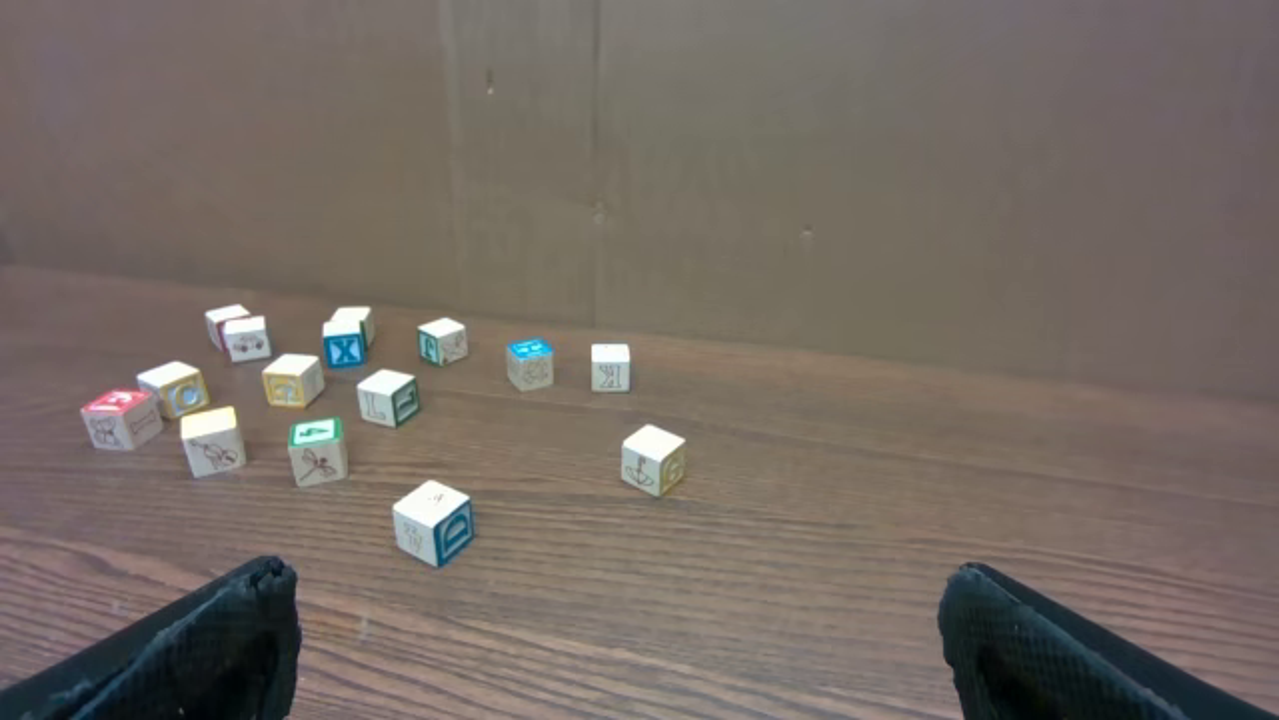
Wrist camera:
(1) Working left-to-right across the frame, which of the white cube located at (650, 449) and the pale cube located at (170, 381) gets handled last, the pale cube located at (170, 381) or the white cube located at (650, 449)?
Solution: the white cube
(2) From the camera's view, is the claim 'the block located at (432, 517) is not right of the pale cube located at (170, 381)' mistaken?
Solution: yes
